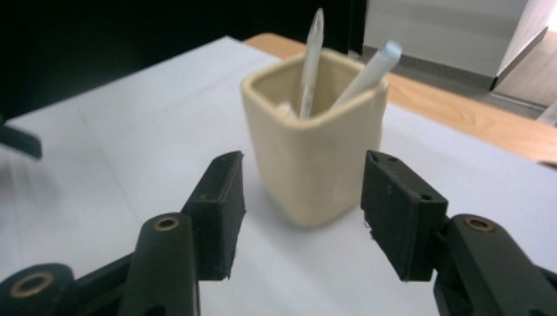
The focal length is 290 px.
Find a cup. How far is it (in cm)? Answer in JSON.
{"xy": [313, 148], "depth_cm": 16.8}
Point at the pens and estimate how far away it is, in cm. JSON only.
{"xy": [311, 62], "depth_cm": 21.3}
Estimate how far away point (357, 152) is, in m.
0.194
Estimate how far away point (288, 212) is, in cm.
23.3
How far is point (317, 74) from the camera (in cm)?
22.9
